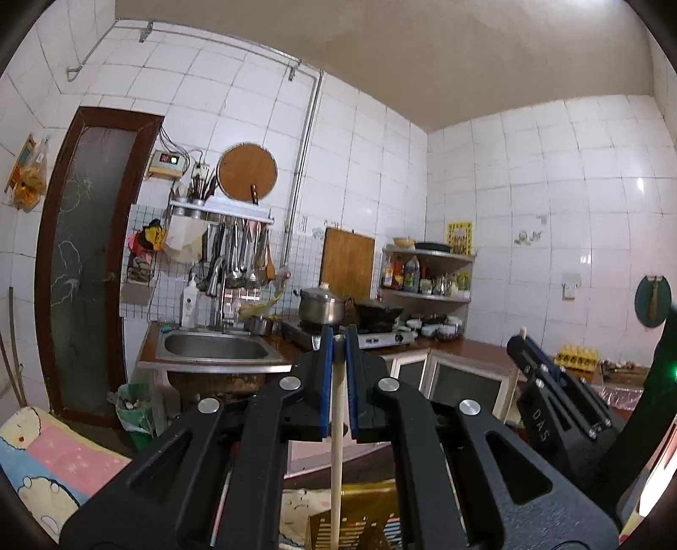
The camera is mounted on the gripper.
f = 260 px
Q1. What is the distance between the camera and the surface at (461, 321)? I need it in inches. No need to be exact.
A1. around 73 in

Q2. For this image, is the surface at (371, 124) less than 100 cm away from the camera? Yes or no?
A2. no

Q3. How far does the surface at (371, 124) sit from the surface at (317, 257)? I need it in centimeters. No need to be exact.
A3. around 124 cm

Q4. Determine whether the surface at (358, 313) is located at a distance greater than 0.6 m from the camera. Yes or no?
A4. yes

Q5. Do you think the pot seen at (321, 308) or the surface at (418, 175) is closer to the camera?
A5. the pot seen at (321, 308)

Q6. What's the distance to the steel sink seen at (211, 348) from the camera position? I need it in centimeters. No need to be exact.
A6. around 97 cm

